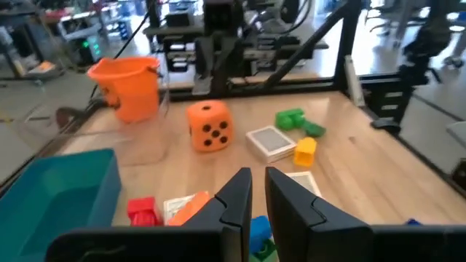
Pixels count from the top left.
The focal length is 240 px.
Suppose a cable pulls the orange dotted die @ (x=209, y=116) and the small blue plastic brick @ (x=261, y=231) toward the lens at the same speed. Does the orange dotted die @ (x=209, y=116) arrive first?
No.
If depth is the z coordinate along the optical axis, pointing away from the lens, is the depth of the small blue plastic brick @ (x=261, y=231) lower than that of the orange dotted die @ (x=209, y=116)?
Yes.
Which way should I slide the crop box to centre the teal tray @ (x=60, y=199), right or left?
Left.
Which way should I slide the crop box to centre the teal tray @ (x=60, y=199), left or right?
Left.
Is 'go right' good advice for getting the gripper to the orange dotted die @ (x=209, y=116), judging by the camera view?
No.
